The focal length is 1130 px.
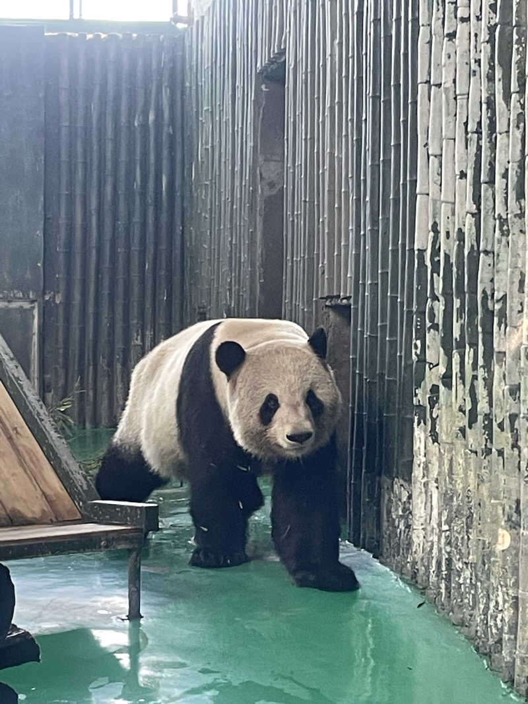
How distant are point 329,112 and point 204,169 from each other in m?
3.31

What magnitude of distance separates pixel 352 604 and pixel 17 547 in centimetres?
144

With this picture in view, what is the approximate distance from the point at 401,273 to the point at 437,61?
0.94 metres

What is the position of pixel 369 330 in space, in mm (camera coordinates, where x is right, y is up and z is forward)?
(490, 98, 5219)

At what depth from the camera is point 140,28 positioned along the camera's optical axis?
1028 cm

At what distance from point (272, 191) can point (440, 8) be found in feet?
12.3

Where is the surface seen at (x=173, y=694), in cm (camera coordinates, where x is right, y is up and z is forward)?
(-27, -102, 336)

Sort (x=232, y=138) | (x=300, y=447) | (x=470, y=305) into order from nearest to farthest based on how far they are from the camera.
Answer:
(x=470, y=305) → (x=300, y=447) → (x=232, y=138)

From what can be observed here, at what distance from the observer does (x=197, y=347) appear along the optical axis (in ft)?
17.0

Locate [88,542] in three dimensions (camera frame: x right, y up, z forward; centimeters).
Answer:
(-60, -65, 383)

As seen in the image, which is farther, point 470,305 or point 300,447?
point 300,447

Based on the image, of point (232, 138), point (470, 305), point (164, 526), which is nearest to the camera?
point (470, 305)

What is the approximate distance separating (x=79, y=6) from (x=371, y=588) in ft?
23.8

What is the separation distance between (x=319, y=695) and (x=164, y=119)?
7.25m

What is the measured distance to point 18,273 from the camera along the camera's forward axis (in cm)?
976

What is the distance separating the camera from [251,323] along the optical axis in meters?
5.28

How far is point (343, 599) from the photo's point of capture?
14.8 ft

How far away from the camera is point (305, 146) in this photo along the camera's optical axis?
6.67 metres

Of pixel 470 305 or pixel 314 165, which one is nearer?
pixel 470 305

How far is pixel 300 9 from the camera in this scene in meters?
6.80

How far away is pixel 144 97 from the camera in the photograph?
32.4 ft

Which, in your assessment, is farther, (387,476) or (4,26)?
(4,26)

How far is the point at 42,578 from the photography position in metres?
4.78
